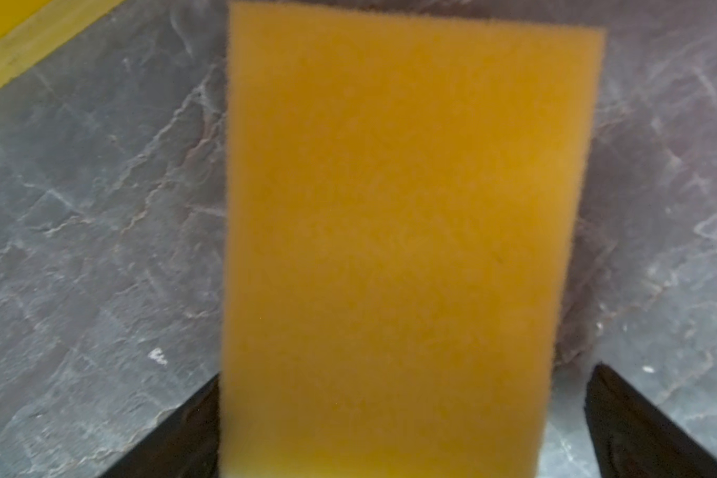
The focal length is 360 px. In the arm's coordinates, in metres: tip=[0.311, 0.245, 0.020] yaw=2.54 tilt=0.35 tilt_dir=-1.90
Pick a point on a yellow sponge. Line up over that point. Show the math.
Yellow sponge: at (340, 294)
Where the gripper would land: (411, 392)
Gap right in the image: about -0.012 m
Gap up in the image: about 0.034 m
Image right, in the arm's axes = (cos(yaw), sin(yaw)) = (cos(2.54), sin(2.54)) = (-0.824, 0.566)
Image up, in the arm's axes = (-sin(yaw), cos(yaw)) = (-0.566, -0.824)
Move = gap right * image right + gap up * image up = -0.012 * (-0.824, 0.566) + 0.034 * (-0.566, -0.824) = (-0.009, -0.035) m
Target = tip + move = (0.311, 0.245) + (-0.009, -0.035) = (0.302, 0.210) m
Length of the move = sqrt((-0.009)^2 + (-0.035)^2) = 0.036 m
Lined up before moving (within 0.02 m)? 0.036 >= 0.02, so no
